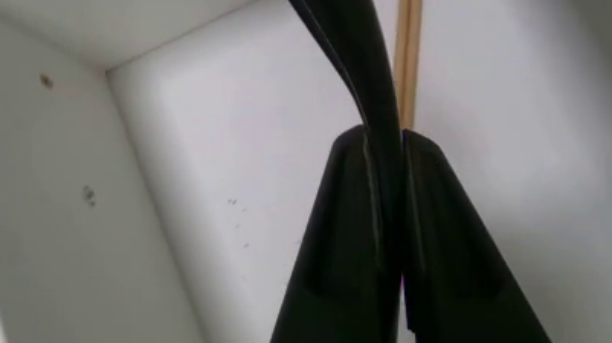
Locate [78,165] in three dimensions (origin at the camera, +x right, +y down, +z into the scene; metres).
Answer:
(-0.108, -0.003, 0.248)

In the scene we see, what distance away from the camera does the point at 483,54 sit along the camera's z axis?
0.907ft

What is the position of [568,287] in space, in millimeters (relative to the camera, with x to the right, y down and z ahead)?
(138, 61, 252)

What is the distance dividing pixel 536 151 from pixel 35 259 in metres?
0.240

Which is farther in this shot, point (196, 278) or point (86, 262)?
point (196, 278)

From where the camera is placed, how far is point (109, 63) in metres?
0.315

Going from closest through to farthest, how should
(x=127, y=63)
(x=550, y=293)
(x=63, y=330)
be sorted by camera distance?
(x=63, y=330)
(x=550, y=293)
(x=127, y=63)

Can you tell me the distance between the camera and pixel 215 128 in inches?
12.04

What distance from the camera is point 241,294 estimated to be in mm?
291

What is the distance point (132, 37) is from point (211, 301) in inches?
6.31

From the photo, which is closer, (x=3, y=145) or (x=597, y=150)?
(x=3, y=145)

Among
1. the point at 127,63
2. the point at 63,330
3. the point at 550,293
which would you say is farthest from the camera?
the point at 127,63

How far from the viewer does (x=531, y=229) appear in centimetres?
26.0

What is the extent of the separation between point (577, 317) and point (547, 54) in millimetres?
144

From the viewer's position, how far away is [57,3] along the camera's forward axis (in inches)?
9.96

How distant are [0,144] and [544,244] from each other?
0.837 feet

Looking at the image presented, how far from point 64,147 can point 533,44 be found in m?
0.250

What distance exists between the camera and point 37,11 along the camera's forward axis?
0.251m

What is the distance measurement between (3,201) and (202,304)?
13.3cm

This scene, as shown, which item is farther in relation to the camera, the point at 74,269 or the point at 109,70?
the point at 109,70

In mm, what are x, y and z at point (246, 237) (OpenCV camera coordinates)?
(-34, 38, 294)

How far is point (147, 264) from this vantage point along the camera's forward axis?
269mm

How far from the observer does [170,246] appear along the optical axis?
0.303 meters
